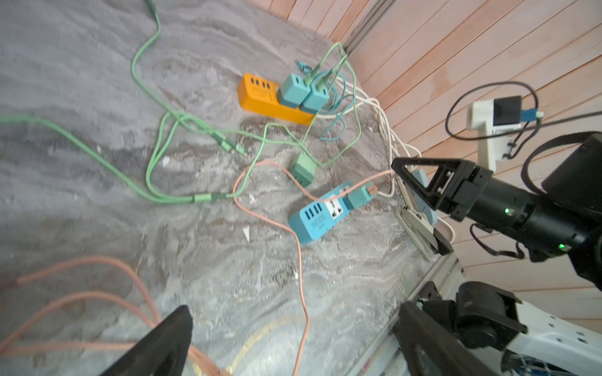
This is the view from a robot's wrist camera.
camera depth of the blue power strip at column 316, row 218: 13 in.
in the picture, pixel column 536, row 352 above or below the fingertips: Below.
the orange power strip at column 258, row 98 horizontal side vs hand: Left.
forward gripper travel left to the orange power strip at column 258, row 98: 12 in.
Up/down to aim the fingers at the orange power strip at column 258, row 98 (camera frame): Up.
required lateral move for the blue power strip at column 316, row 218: Right.
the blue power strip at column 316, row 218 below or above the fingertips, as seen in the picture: Above.
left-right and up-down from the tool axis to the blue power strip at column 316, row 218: Right: 1 in, then down: 4 in.
